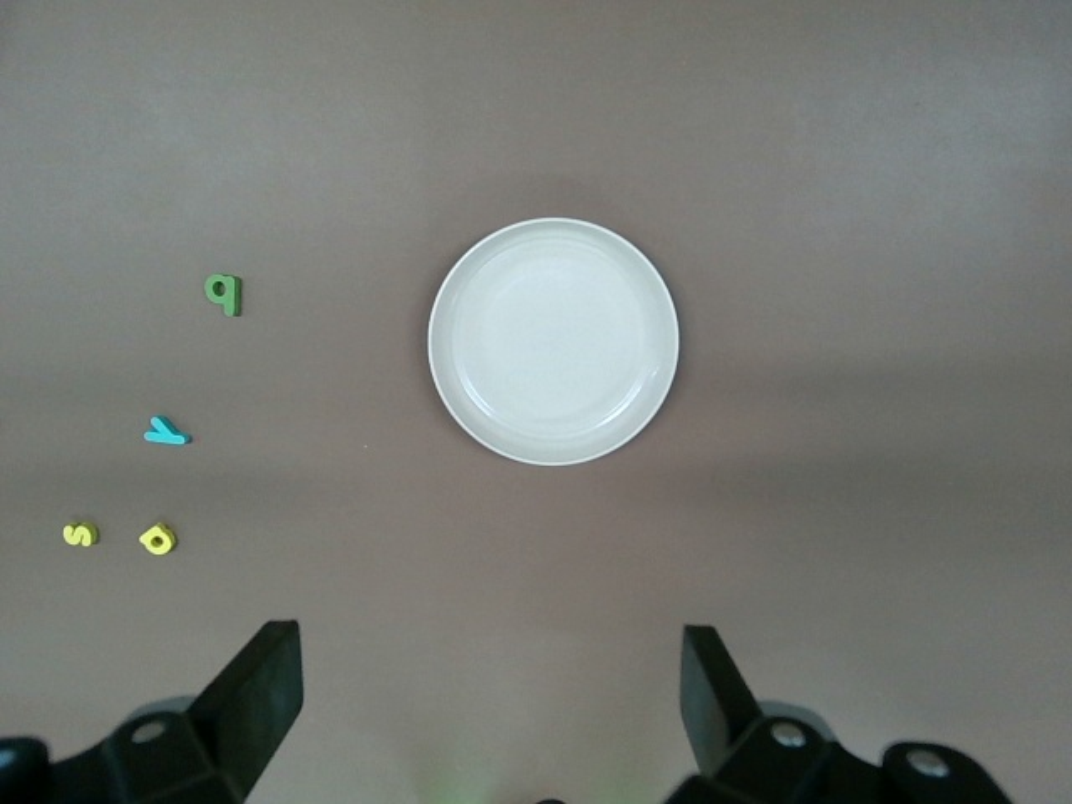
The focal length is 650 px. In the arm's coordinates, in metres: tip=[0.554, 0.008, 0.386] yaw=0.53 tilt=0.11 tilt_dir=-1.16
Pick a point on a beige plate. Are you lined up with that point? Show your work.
Beige plate: at (555, 340)
Where the gripper would land: (528, 371)
Gap right in the image ~ 0.023 m
Gap up in the image ~ 0.025 m
Image right, in the arm's axes = (cos(yaw), sin(yaw)) = (cos(0.53), sin(0.53)) = (0.863, 0.506)
Image up, in the arm's axes = (-sin(yaw), cos(yaw)) = (-0.506, 0.863)
Move = gap right * image right + gap up * image up = 0.023 * (0.863, 0.506) + 0.025 * (-0.506, 0.863) = (0.007, 0.033) m
Goal = tip + move = (0.554, 0.008) + (0.007, 0.033) = (0.561, 0.041) m
Length of the move = sqrt(0.007**2 + 0.033**2) = 0.034 m
Lined up (within 0.02 m)? 0.034 >= 0.02, so no
